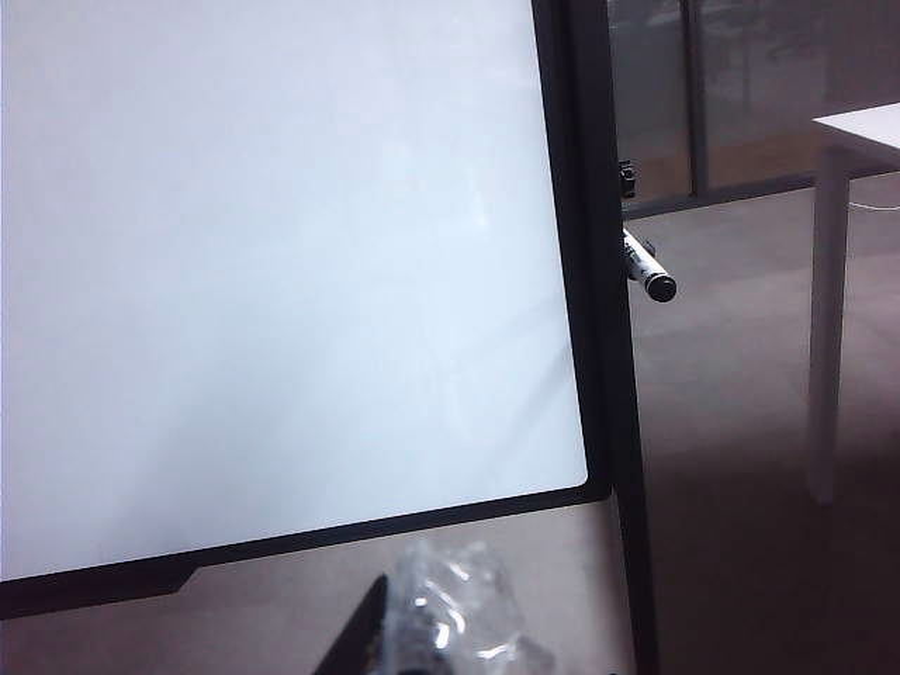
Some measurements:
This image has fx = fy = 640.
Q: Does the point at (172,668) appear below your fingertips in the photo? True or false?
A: True.
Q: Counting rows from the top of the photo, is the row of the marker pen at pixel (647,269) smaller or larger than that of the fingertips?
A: The row number is smaller for the marker pen at pixel (647,269).
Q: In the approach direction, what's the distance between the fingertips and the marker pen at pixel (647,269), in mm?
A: That'd be 300 millimeters.
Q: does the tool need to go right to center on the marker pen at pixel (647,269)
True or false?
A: true
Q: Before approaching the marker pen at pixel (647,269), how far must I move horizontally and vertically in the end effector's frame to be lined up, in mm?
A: The gripper should go 120 millimeters right and 91 millimeters down.
